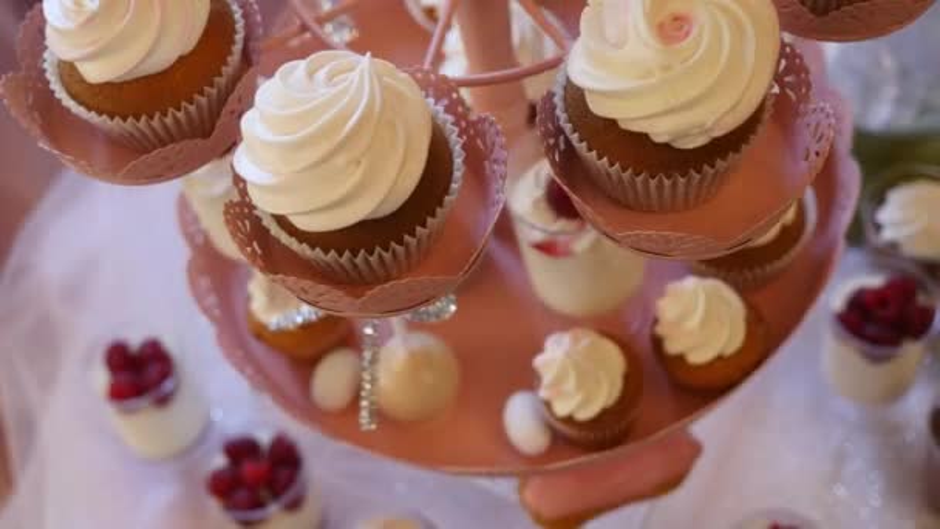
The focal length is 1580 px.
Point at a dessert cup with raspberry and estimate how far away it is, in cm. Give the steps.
Position in the image: (568, 251)
Opposite edges: (515, 183), (614, 308)
Span in the image = sqrt((614 - 515)**2 + (308 - 183)**2) = 159 px
Real span ~ 6.2 cm
Distance from the camera = focal length * real span / span in the image = 1580 * 6.2 / 159 = 61.6 cm
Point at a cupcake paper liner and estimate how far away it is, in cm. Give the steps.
Position in the image: (647, 183)
Opposite edges: (578, 155), (724, 181)
Span in the image = sqrt((724 - 578)**2 + (181 - 155)**2) = 148 px
Real span ~ 4.8 cm
Distance from the camera = focal length * real span / span in the image = 1580 * 4.8 / 148 = 51.2 cm
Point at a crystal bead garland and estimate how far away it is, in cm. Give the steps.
Position in the image: (373, 354)
Opposite edges: (359, 427), (449, 294)
Span in the image = sqrt((449 - 359)**2 + (427 - 294)**2) = 161 px
Real span ~ 6.1 cm
Distance from the camera = focal length * real span / span in the image = 1580 * 6.1 / 161 = 59.9 cm
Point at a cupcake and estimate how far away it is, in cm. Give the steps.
Position in the image: (350, 166)
Opposite edges: (282, 67), (418, 262)
Span in the image = sqrt((418 - 282)**2 + (262 - 67)**2) = 238 px
Real span ~ 7.4 cm
Distance from the camera = focal length * real span / span in the image = 1580 * 7.4 / 238 = 49.1 cm
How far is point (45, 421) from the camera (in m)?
0.811
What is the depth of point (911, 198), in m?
0.763
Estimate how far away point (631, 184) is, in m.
0.509
